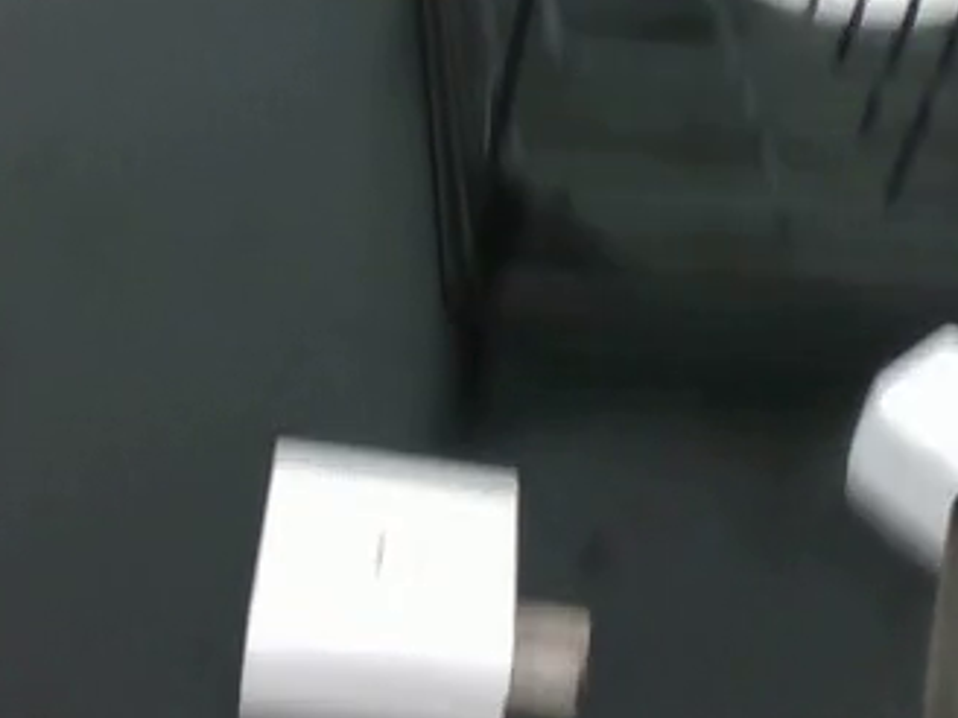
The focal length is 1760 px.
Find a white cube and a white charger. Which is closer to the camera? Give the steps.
White cube: pixel (950, 439), depth ~ 42.2 cm
White charger: pixel (381, 602), depth ~ 36.2 cm
Depths: 36.2 < 42.2
Answer: white charger
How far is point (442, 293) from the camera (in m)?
0.488
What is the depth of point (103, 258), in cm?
48.6
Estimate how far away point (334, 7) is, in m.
0.603
